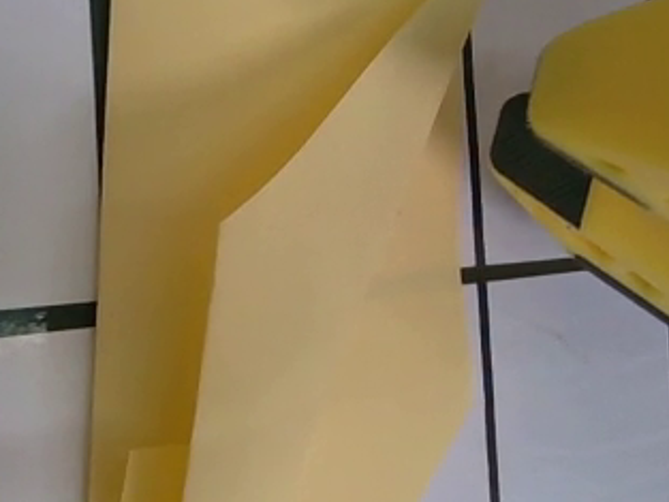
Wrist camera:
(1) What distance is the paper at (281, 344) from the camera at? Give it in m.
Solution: I'd estimate 0.151 m.
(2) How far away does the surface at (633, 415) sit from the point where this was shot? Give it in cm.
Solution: 25.6 cm from the camera.
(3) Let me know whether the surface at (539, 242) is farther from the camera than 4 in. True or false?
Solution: True
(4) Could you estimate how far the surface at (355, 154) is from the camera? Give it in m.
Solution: Roughly 0.164 m from the viewpoint.
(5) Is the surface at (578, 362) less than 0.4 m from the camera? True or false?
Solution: True
